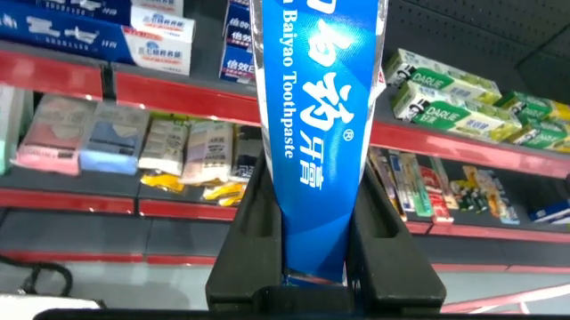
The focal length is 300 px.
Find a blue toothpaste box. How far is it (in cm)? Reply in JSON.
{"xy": [111, 146], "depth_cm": 66.3}
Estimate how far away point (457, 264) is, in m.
1.321
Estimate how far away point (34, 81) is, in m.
0.324
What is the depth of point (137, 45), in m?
0.320
